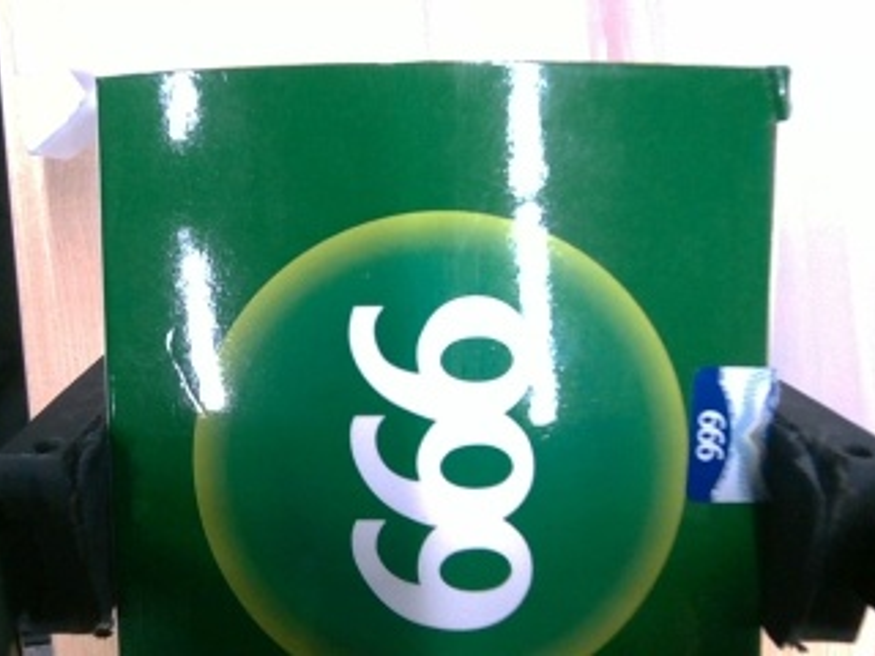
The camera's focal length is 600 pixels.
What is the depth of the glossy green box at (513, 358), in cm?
7.0
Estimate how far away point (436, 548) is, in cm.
6.9
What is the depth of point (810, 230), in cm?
25.1
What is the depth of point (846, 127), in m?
0.254
